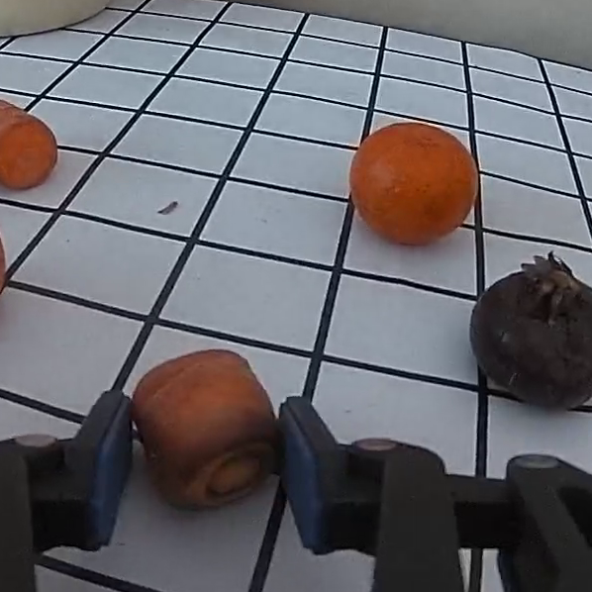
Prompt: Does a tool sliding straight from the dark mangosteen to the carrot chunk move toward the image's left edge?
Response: Yes.

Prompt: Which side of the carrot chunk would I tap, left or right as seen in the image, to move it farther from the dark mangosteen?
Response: Right.

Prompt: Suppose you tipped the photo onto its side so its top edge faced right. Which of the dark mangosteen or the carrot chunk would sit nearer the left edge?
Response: The carrot chunk.

